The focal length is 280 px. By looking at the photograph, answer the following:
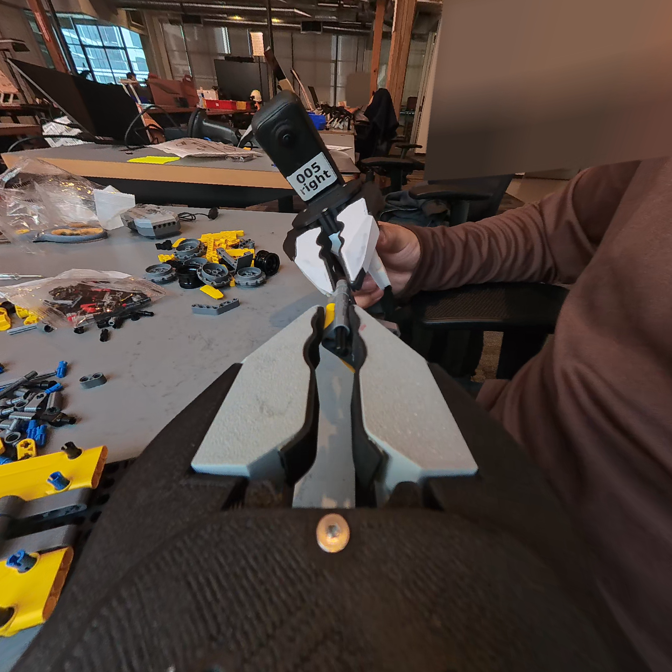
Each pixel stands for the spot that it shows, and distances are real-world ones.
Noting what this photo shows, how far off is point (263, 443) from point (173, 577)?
28mm

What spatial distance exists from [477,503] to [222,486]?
0.176 ft

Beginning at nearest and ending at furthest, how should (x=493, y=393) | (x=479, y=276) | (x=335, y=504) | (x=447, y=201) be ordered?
(x=335, y=504) → (x=493, y=393) → (x=479, y=276) → (x=447, y=201)

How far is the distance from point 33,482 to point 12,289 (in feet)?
0.821

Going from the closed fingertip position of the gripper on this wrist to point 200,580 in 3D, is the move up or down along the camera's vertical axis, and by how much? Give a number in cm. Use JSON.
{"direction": "down", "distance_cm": 5.3}

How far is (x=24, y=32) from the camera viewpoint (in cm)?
466.2

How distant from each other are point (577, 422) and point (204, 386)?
268 mm

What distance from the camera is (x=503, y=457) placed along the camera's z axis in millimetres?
66

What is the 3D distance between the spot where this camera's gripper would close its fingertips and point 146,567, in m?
0.123

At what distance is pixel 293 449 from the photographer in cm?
6.8

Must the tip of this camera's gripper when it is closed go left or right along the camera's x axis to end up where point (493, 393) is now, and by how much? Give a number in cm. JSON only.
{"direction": "right", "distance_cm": 19.0}

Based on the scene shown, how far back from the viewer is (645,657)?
134mm

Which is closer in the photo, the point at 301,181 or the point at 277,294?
the point at 301,181

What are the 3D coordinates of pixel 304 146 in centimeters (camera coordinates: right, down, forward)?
(-2.7, -16.1, 24.0)

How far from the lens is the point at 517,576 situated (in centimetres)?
4.5

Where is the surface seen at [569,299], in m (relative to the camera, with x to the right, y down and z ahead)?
(0.199, -0.031, 0.241)

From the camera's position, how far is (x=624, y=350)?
0.581 feet

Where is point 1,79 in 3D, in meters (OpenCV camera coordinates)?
(-4.452, -3.413, 3.753)

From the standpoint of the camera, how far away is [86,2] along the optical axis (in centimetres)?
480.9

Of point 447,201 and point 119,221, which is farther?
point 447,201

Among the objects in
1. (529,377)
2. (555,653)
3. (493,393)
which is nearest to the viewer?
(555,653)

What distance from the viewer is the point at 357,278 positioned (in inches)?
6.56

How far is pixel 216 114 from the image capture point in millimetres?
3776

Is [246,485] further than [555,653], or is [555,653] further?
[246,485]

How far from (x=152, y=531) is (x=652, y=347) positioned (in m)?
0.246

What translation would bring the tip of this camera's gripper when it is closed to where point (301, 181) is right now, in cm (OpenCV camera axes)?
(-3.2, -12.9, 11.1)
